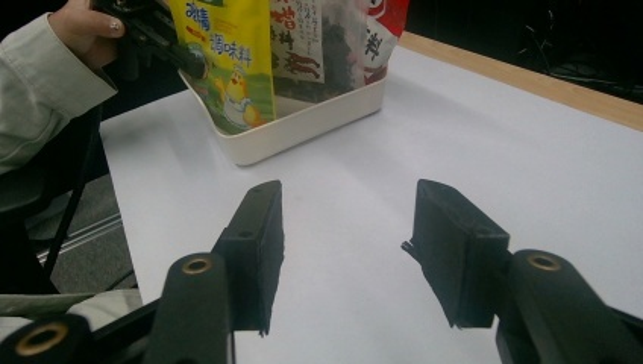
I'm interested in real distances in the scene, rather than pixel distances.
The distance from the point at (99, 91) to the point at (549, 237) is fifty-two centimetres.
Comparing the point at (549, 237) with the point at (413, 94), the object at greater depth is the point at (413, 94).
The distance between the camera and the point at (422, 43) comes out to sixty-three centimetres.
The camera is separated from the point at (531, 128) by thirty-eight centimetres.
